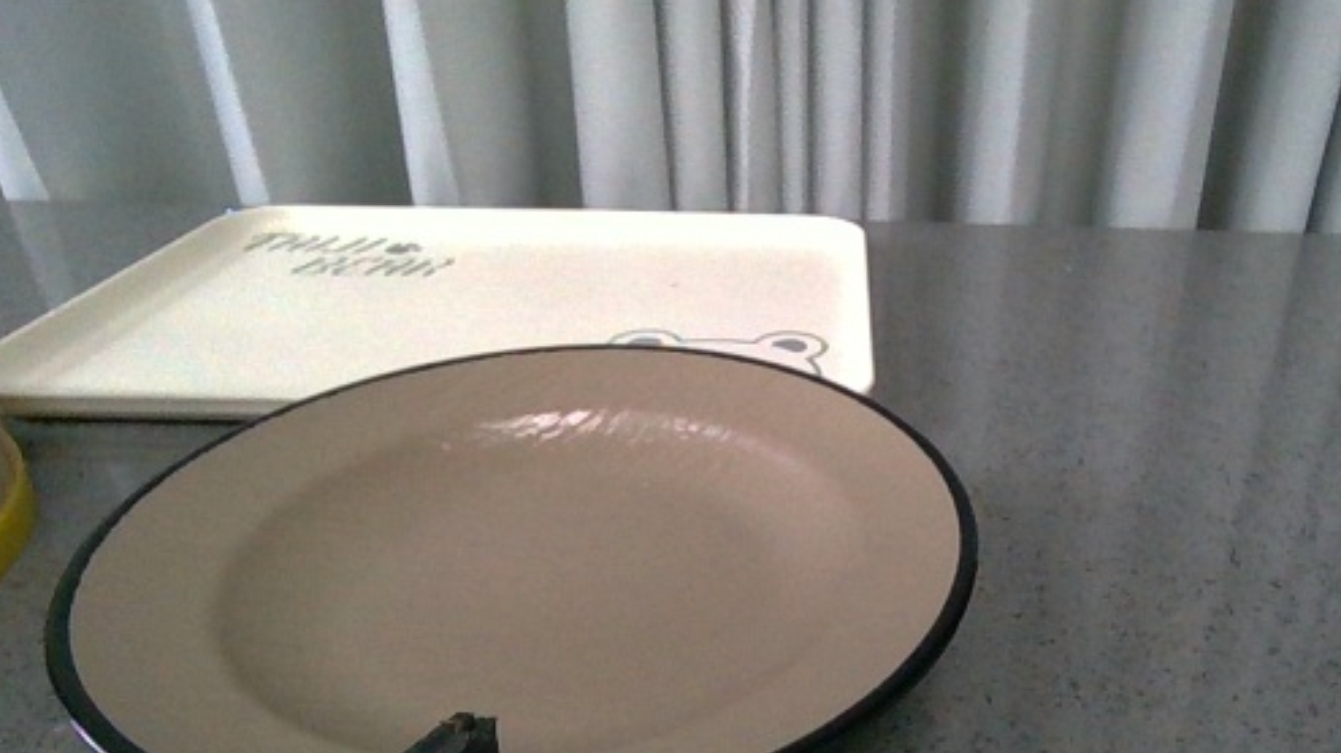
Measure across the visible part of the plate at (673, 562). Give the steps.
Real size: about 21.1 cm
Opposite edges: (46, 643), (973, 551)
Size in the image = sqrt((973 - 46)^2 + (643 - 551)^2) = 932 px
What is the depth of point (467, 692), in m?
0.282
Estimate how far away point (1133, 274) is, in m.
0.626
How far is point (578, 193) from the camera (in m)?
0.728
